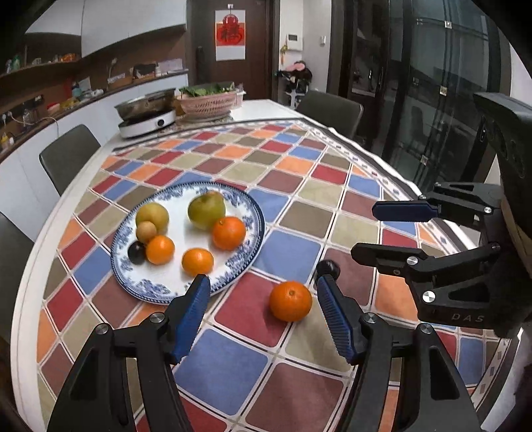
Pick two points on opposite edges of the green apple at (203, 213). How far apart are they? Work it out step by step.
True size ≈ 5.3 cm
Endpoints: (193, 224), (221, 194)
Size in pixels = sqrt((221 - 193)^2 + (224 - 194)^2) = 41 px
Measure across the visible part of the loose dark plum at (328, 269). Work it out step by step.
True size ≈ 2.7 cm
Endpoints: (315, 270), (340, 269)
Size in pixels = sqrt((340 - 315)^2 + (270 - 269)^2) = 25 px
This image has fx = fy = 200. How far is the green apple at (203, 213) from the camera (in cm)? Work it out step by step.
Depth = focal length * true size / size in pixels = 200 * 5.3 / 41 = 25.9 cm
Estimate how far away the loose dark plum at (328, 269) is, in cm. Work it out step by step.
Depth = focal length * true size / size in pixels = 200 * 2.7 / 25 = 21.6 cm
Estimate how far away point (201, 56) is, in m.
1.543
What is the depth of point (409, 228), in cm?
28.0
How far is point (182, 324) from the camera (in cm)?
7.6
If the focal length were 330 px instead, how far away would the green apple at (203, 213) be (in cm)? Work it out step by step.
Depth = focal length * true size / size in pixels = 330 * 5.3 / 41 = 42.7 cm
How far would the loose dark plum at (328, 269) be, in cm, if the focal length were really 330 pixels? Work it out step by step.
Depth = focal length * true size / size in pixels = 330 * 2.7 / 25 = 35.6 cm
